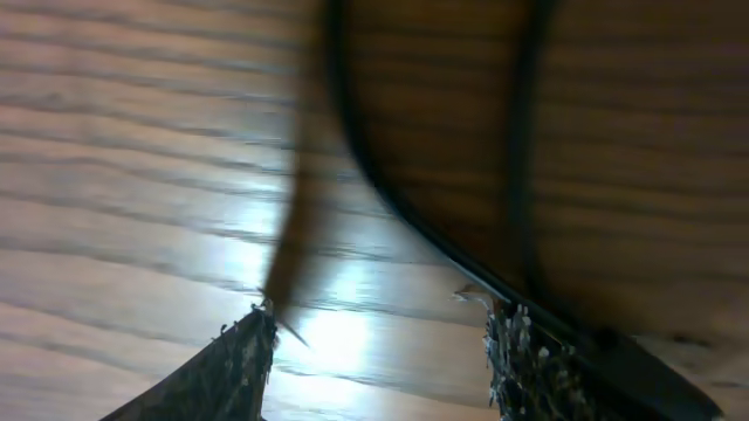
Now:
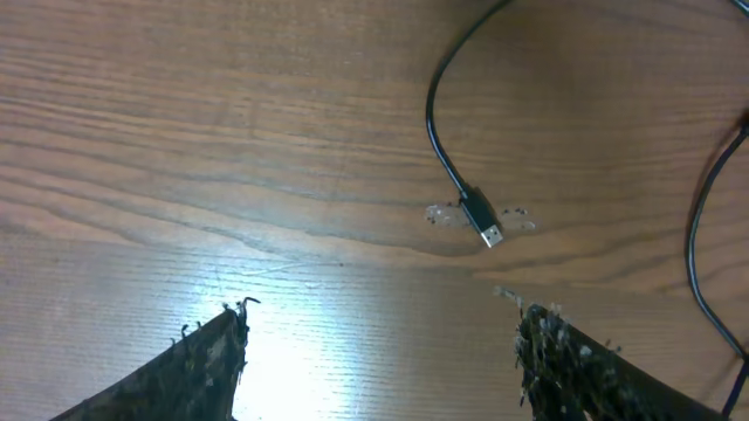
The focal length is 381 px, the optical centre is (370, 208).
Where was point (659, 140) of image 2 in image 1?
out of view
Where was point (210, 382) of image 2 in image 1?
on the gripper
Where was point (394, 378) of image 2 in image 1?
out of view
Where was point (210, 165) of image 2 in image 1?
out of view
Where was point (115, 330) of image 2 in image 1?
out of view
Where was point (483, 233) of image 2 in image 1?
out of view
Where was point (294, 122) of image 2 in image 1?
[195, 82]
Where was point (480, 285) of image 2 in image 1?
out of view
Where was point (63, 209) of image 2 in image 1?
out of view
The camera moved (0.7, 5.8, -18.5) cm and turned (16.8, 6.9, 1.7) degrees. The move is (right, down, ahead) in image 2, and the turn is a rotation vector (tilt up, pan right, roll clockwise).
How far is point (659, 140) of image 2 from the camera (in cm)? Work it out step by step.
Same point in image 1: out of view, so can't triangulate
Estimated depth ≈ 27.5 cm
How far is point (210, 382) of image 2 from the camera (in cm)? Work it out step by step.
Same point in image 1: it moves with the camera, so can't triangulate
Estimated depth ≈ 8.2 cm
